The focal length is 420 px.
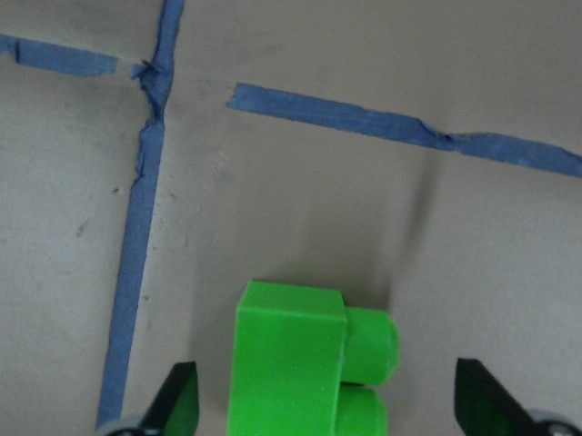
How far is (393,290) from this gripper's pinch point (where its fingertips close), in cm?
4.2

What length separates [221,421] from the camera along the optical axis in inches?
7.17

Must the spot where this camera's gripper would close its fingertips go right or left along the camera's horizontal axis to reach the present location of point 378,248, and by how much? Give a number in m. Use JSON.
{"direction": "right", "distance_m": 0.022}

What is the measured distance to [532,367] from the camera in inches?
6.80

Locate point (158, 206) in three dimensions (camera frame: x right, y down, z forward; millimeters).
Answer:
(-54, -5, 170)

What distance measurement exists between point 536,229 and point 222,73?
0.136m

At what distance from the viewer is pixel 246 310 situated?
0.466 feet

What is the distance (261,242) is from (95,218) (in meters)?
0.068

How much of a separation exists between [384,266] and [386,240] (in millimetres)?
11

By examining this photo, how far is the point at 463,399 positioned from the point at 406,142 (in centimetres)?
9.3

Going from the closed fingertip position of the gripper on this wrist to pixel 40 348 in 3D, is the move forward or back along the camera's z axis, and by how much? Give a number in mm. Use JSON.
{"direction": "forward", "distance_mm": 20}

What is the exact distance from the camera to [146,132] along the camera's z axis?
0.166m

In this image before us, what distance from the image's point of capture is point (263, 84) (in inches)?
6.37

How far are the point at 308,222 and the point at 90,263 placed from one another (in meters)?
0.092

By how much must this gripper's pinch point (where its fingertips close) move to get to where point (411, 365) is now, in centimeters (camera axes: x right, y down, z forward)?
(3.7, 0.3, 1.5)

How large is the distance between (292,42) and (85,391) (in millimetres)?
169

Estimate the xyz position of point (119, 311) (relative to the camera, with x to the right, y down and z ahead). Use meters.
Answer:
(-0.072, 0.039, 0.177)

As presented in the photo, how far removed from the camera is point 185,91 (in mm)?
163

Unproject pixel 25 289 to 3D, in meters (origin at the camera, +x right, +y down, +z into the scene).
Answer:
(-0.113, 0.030, 0.177)

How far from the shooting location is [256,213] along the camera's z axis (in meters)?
0.169

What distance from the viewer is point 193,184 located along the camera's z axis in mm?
168

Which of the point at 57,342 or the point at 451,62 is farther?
the point at 57,342

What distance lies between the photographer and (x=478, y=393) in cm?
12.6

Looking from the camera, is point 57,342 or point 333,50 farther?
point 57,342
